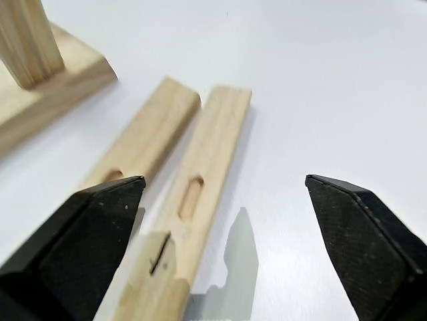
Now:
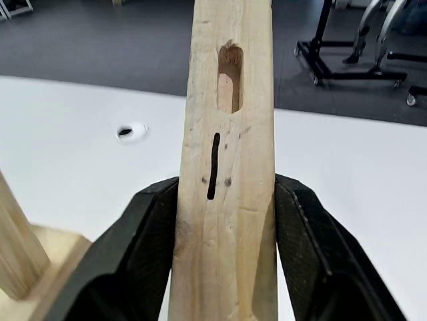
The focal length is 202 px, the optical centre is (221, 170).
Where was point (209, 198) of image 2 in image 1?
moved
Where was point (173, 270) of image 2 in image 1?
on the gripper
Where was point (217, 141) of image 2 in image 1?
moved
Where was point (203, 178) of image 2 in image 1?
moved
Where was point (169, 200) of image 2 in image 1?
on the gripper
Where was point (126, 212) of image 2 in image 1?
on the gripper
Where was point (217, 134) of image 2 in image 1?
moved
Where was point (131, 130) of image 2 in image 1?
out of view
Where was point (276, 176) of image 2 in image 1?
on the gripper
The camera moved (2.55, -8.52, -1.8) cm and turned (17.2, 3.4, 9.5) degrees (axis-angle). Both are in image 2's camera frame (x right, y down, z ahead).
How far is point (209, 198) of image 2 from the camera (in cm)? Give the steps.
Match in image 1: it moved, so can't triangulate
Estimated depth ≈ 8.3 cm
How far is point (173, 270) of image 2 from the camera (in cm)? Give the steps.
Match in image 1: it moves with the camera, so can't triangulate
Estimated depth ≈ 7.7 cm
